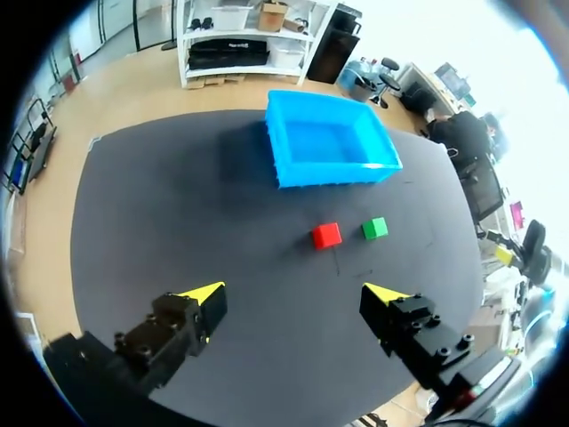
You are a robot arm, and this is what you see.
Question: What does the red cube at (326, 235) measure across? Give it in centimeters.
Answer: The red cube at (326, 235): about 3.7 cm.

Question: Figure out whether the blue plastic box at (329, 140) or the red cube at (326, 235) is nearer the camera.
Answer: It looks like the red cube is nearer.

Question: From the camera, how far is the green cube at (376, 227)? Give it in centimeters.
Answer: Looks like 28.6 cm.

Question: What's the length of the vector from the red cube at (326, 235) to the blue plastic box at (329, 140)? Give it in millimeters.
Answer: Roughly 207 mm in a straight line.

